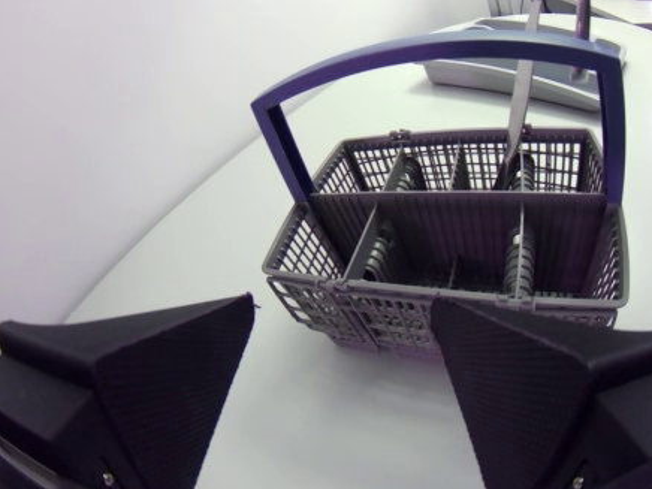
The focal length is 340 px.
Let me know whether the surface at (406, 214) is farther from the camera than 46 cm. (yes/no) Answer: no
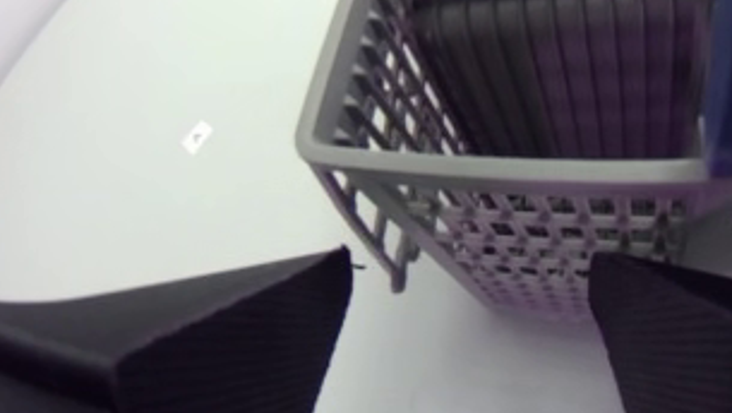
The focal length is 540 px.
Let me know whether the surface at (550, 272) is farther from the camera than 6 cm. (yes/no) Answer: yes
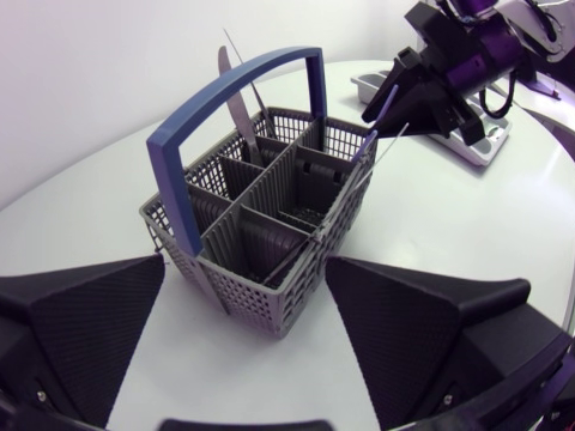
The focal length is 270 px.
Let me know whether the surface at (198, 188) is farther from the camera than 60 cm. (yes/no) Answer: no
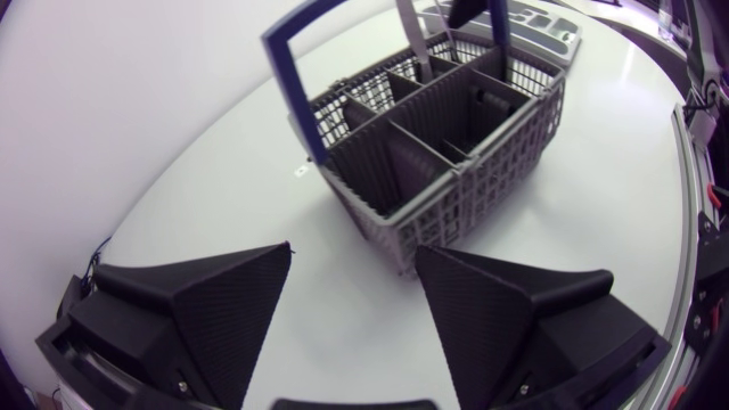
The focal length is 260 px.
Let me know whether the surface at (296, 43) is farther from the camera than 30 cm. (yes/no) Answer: yes
